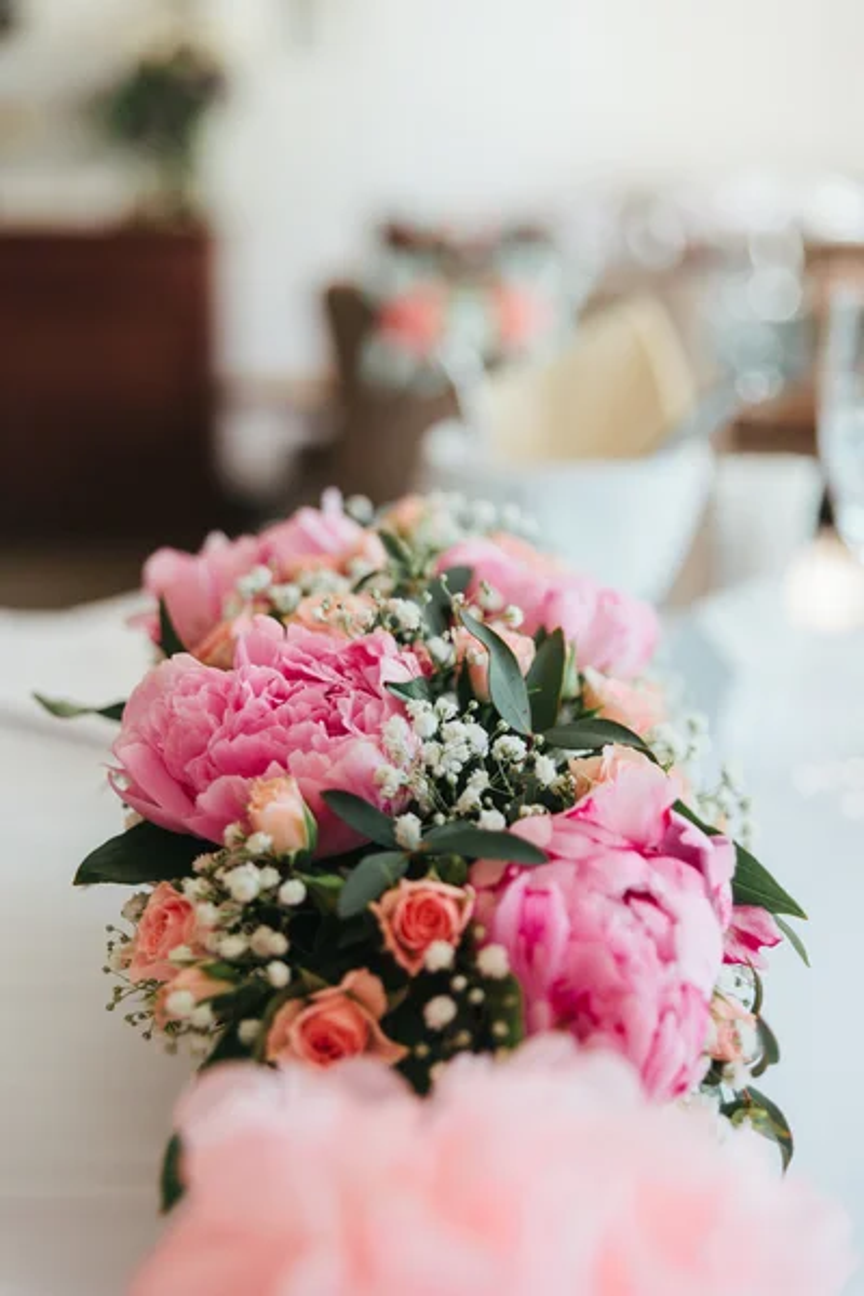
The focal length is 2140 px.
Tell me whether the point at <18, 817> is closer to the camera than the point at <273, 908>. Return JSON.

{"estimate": false}

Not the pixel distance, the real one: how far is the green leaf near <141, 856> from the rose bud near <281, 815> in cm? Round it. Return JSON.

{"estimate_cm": 11}

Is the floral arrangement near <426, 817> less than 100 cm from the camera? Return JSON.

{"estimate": true}

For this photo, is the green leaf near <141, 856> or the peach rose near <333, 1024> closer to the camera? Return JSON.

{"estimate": "peach rose"}

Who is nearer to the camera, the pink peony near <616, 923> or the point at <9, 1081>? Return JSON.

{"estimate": "pink peony near <616, 923>"}

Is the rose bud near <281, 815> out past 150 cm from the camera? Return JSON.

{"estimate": false}

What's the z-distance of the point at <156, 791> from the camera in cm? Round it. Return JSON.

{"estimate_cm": 83}

